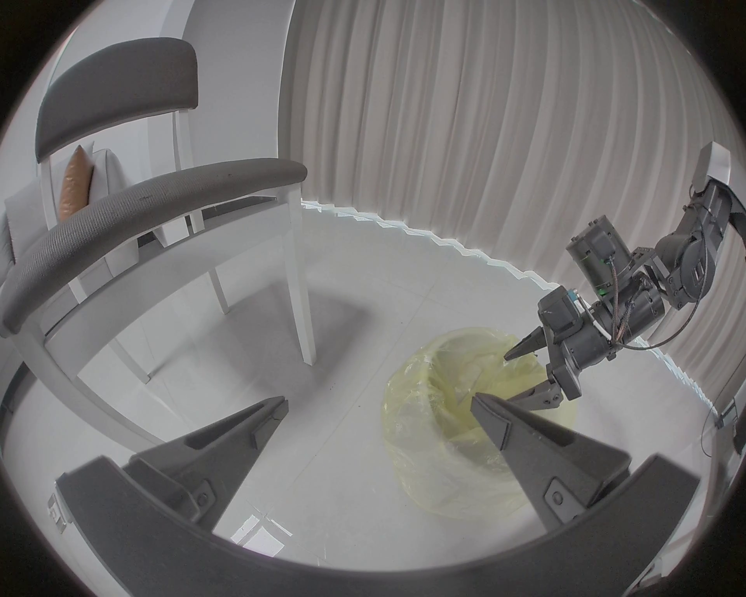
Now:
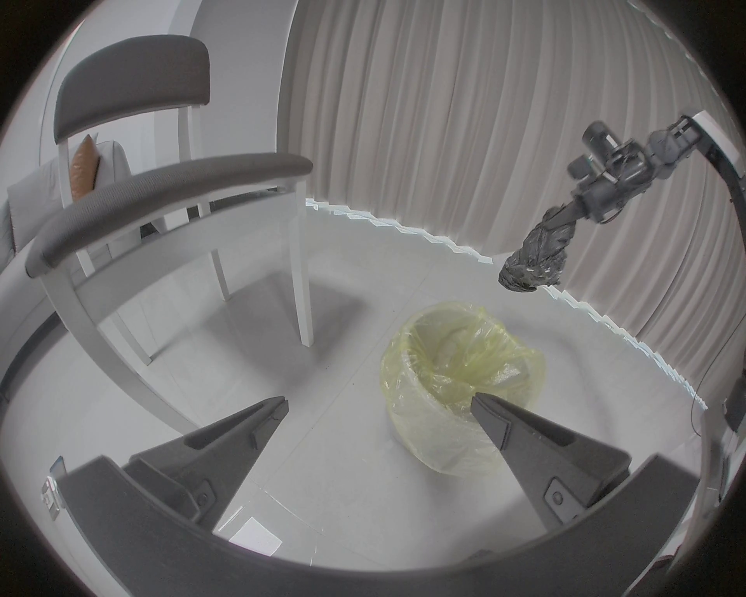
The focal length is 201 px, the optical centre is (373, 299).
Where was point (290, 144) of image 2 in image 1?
[291, 146]
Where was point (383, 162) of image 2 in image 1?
[388, 162]
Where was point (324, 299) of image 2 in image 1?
[327, 311]
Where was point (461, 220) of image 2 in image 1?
[469, 221]
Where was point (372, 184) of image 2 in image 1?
[377, 185]
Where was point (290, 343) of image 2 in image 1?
[292, 361]
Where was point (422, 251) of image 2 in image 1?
[430, 255]
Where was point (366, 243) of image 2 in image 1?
[371, 247]
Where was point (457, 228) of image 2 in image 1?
[466, 230]
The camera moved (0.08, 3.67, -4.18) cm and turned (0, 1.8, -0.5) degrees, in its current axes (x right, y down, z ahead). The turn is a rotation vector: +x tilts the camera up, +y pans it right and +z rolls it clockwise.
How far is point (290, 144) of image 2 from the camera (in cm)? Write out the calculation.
Same point in image 1: (291, 146)
Lens distortion: too large to triangulate
Depth ≈ 148.5 cm
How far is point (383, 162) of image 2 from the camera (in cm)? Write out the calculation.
Same point in image 1: (388, 162)
Lens distortion: too large to triangulate
Depth ≈ 125.0 cm
